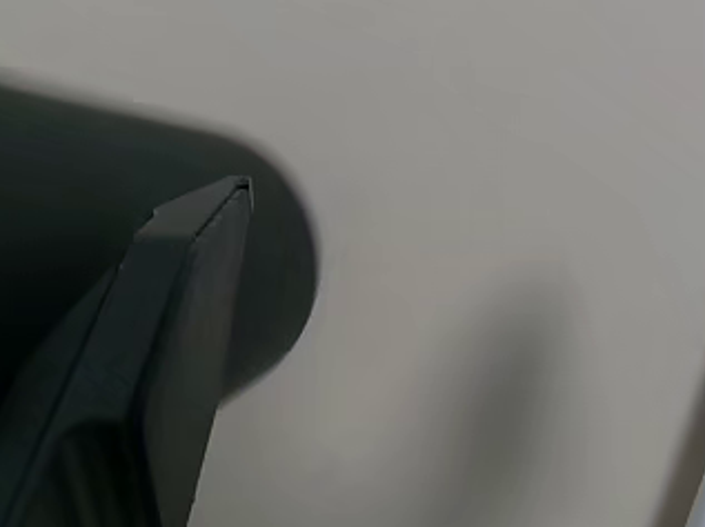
camera distance: point (134, 345) less than point (588, 156)?
Answer: Yes.
Tell me how far into the scene point (114, 425) sits, measured from the camera. Report lengths in millimeters. Leave out the unit.
Answer: 77
Range to point (457, 201) in millimeters? Leave out the unit.
Answer: 183
How far is point (134, 345) located from point (492, 156) in millimeters? Leave out the unit.
Answer: 111
distance from camera to point (492, 156) in millimeters? Leave out the unit.
Answer: 180
